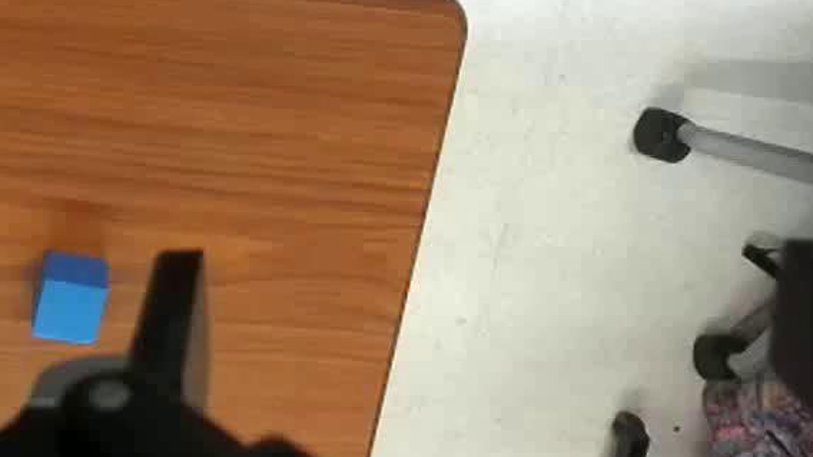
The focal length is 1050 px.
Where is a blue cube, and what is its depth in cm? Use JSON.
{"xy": [72, 275], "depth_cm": 46.4}
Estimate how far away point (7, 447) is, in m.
0.114
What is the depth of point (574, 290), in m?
1.417
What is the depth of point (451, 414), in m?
1.473
